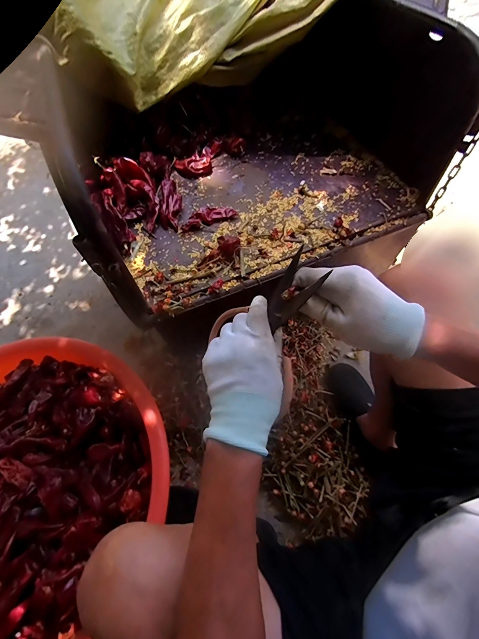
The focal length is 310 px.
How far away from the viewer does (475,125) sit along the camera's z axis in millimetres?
425

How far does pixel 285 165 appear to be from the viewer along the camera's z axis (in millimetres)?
628

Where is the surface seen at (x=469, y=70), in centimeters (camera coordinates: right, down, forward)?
(29.7, -32.3, 39.9)

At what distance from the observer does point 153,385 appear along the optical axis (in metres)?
0.78

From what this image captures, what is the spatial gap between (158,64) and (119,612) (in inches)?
30.84

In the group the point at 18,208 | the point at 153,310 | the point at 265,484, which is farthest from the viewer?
the point at 18,208

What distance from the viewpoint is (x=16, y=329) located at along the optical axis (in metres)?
0.92

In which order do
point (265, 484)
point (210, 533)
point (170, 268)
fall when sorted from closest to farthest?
point (210, 533)
point (170, 268)
point (265, 484)

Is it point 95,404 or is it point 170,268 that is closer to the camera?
point 170,268

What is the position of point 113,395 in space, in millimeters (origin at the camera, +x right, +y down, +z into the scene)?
(-260, 156, 621)

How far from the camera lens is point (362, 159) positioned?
61.6 cm

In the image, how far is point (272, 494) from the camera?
704 mm

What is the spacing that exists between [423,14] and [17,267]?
1245 millimetres

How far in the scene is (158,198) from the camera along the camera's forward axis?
575 millimetres

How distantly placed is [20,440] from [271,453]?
0.50 meters

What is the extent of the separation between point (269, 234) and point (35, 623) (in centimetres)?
74.5

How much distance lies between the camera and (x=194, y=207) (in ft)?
1.91

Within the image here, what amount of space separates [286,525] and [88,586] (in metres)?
0.51

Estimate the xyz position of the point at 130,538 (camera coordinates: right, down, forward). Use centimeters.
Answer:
(-10.9, 21.8, 30.4)

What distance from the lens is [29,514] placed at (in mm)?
533

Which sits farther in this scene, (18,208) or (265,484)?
(18,208)

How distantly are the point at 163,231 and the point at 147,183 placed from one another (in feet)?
0.38

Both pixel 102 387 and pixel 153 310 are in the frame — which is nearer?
pixel 153 310
